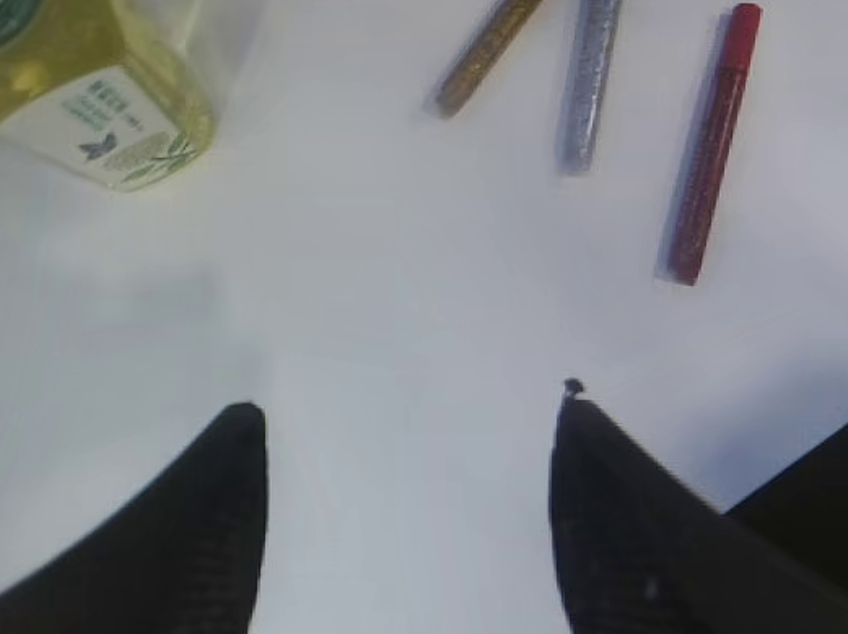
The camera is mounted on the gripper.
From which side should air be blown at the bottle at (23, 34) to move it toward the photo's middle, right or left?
Left
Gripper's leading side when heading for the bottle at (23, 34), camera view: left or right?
Left
